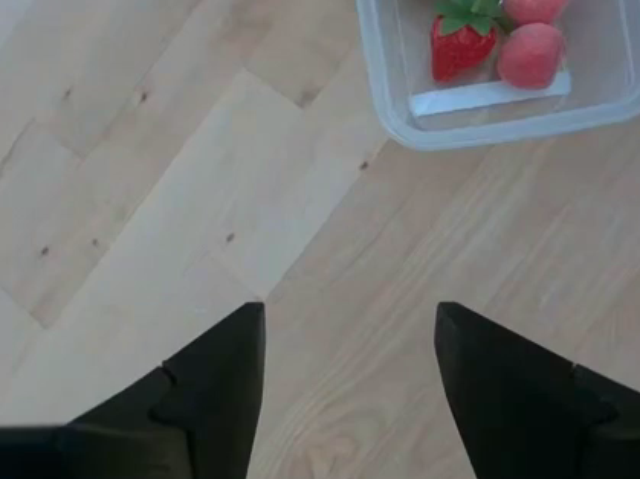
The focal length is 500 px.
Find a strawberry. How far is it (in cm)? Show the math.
Pixel: (463, 29)
Edge pixels: (438, 15), (496, 32)
Size in the image = sqrt((496 - 438)^2 + (32 - 15)^2) = 60 px
Physical size: about 2.9 cm
Distance from the camera = focal length * physical size / size in the image = 500 * 2.9 / 60 = 24.2 cm
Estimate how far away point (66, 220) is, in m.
0.296
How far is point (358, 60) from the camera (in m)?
0.273
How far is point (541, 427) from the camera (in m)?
0.067
